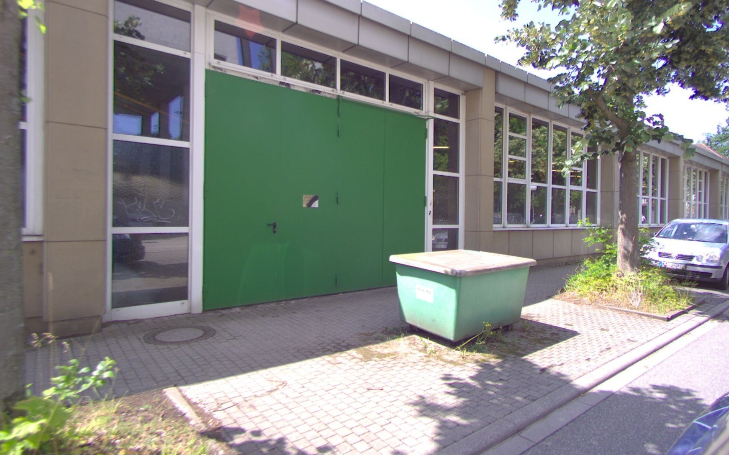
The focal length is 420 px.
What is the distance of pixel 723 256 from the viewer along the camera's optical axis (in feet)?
28.3

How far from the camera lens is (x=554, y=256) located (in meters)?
12.2

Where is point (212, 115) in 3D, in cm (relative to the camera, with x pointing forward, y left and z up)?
(604, 221, 157)

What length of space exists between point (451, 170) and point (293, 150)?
158 inches

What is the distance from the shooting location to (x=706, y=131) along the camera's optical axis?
219ft

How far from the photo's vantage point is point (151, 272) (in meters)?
9.72

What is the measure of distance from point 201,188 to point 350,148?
276 cm

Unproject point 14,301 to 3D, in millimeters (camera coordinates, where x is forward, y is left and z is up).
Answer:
(4627, 3813, -776)

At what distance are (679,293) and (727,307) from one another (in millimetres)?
876

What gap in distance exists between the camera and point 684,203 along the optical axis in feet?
62.0

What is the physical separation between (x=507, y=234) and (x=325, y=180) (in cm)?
556

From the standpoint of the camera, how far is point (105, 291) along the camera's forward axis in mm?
5109

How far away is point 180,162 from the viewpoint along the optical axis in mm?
5847

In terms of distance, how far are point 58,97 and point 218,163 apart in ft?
6.60

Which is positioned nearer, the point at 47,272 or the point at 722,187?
the point at 47,272

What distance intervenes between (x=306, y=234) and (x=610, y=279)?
549cm

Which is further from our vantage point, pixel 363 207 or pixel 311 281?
pixel 363 207

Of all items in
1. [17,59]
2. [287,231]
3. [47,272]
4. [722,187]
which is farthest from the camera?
[722,187]

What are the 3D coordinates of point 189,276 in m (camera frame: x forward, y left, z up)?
(5.81, 2.42, -0.65)

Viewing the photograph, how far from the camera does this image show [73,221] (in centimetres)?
464

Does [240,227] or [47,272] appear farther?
[240,227]

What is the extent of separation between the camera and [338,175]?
7438 mm

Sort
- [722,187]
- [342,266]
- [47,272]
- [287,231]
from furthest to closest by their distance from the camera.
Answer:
[722,187]
[342,266]
[287,231]
[47,272]
